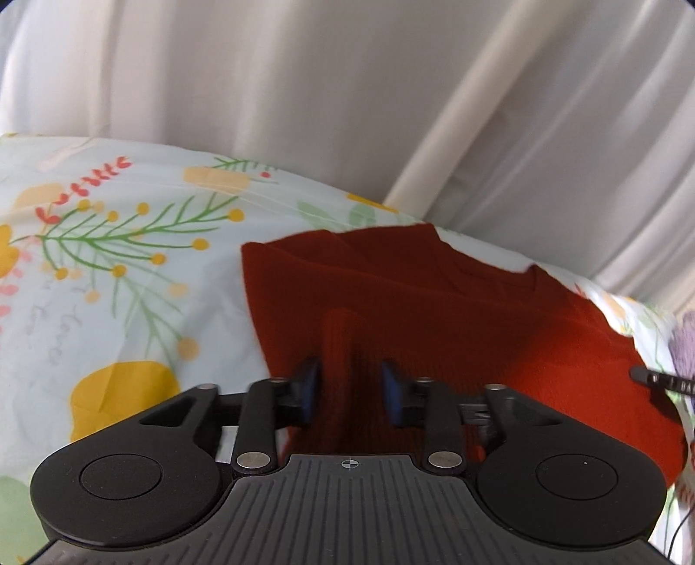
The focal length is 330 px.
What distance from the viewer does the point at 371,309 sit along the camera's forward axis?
20.6 centimetres

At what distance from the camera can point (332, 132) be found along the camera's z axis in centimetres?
32.1

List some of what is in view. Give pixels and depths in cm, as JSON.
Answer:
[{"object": "rust-red knitted sweater", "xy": [456, 313], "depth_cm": 23.0}, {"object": "floral sheet", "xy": [109, 270], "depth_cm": 17.2}]

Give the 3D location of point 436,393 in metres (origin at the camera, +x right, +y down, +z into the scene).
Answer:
(0.026, 0.032, 0.093)

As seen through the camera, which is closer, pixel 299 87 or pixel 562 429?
pixel 562 429

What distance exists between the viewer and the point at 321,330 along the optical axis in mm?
174

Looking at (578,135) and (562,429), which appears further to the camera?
(578,135)

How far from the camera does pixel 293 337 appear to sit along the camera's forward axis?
6.79 inches

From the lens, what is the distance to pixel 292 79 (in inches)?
10.59

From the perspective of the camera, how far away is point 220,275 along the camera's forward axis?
0.671ft

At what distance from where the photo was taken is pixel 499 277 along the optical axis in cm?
31.2

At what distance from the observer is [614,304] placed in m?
0.390

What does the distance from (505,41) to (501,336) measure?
0.888 feet

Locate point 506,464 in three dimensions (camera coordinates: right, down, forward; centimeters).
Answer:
(3.3, 3.7, 5.5)

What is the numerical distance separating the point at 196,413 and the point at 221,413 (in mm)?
14

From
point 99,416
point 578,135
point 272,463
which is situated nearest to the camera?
point 272,463

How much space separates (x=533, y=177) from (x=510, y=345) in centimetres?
27.2
